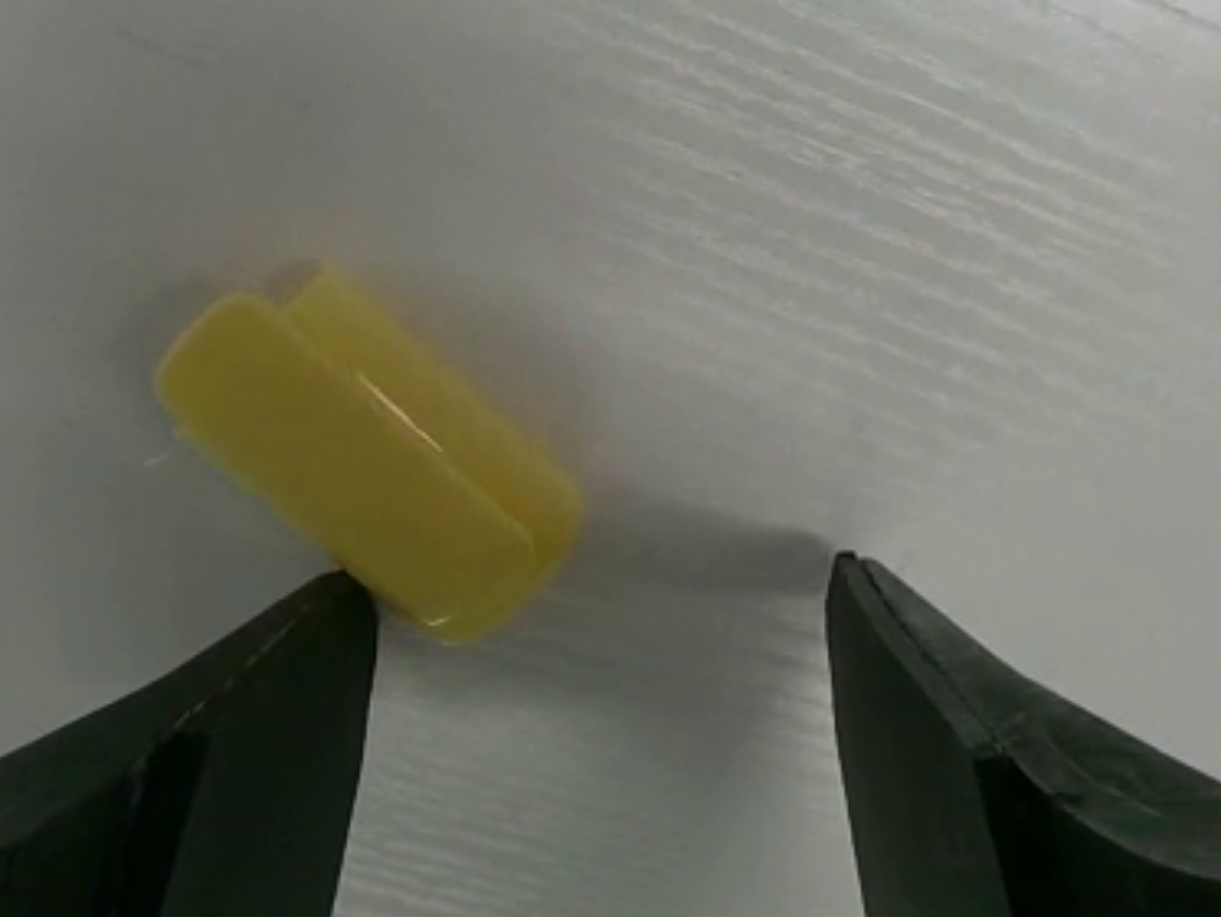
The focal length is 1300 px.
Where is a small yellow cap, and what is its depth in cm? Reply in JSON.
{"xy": [368, 453], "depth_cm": 13.5}
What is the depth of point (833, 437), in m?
0.15
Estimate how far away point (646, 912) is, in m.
0.17
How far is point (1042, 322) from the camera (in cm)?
14.7
